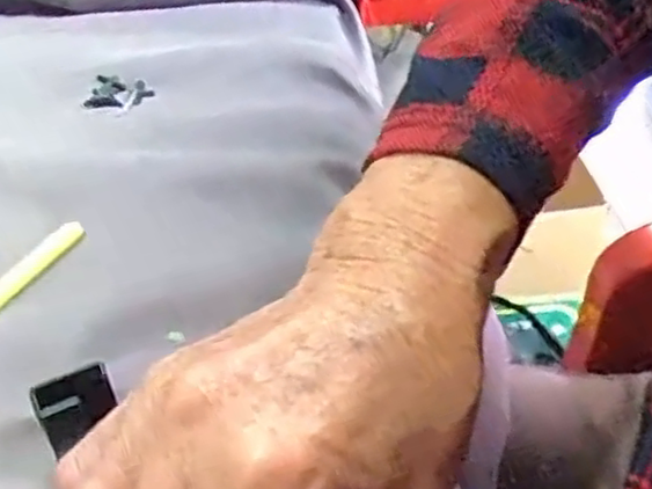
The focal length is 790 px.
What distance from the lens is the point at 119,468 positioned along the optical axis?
0.598 ft

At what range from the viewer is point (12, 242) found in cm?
35.8

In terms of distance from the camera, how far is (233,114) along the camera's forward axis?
428 millimetres

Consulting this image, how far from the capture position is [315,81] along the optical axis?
0.448 meters

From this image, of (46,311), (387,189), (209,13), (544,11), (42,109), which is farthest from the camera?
(209,13)

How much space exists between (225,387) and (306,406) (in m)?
0.018

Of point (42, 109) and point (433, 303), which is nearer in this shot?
point (433, 303)

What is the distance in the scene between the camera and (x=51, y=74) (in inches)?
18.37

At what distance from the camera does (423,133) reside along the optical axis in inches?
9.23

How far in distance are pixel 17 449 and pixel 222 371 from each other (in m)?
0.126

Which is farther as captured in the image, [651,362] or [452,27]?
[651,362]

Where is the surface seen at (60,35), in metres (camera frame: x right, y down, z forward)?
(-0.170, -0.134, 0.506)

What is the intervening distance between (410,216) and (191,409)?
83 millimetres

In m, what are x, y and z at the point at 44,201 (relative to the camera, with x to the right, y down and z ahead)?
(-0.132, -0.020, 0.369)

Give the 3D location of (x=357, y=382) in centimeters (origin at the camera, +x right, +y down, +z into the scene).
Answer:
(0.7, 3.1, 17.8)

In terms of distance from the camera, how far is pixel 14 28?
521 mm

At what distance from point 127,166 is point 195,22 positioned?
0.160 meters

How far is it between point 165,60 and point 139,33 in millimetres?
49

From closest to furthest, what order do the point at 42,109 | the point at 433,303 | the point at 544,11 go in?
the point at 433,303 < the point at 544,11 < the point at 42,109

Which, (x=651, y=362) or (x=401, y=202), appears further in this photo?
(x=651, y=362)

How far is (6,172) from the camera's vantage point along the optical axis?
38.8cm

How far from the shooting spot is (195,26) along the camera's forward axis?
50.4 cm

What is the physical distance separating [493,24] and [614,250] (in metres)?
0.191
